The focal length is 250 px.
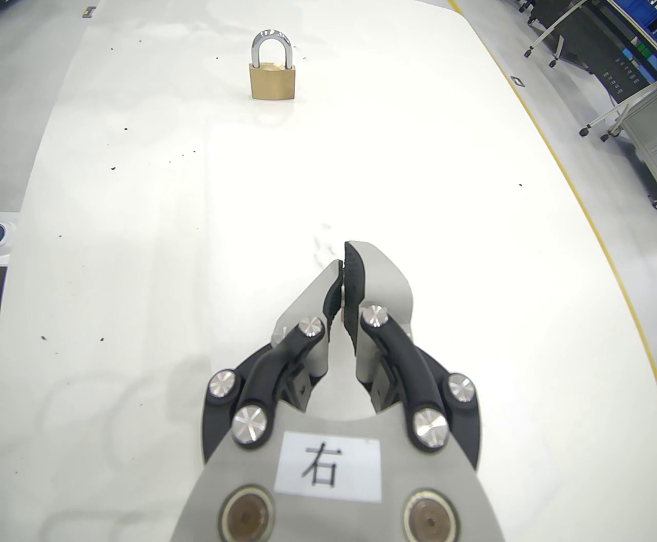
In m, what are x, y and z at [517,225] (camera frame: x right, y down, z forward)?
(0.204, -0.036, 0.262)

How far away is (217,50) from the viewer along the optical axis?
0.277m

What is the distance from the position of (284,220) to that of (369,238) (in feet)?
0.249

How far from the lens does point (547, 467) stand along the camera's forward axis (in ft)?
0.571

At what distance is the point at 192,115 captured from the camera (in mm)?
235

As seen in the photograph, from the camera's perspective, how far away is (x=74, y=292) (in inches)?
6.33

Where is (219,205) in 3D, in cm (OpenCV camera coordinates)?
(-9.3, -4.5, 20.5)

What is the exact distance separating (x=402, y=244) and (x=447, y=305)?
6.5 cm

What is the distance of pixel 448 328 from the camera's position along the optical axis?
0.201 metres

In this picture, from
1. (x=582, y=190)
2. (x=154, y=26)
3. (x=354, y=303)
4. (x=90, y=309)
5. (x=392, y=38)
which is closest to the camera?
(x=354, y=303)

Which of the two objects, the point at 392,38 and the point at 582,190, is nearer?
the point at 392,38

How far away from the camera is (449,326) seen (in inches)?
7.94

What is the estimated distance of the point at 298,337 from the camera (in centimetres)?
8.1

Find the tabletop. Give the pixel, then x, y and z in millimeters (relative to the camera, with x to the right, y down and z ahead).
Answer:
(118, 149), at (-190, -97, 207)

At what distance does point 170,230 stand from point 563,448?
365 millimetres

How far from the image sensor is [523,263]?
24.4 cm

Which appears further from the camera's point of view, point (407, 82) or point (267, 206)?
point (407, 82)

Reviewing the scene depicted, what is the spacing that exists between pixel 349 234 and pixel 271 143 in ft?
0.395
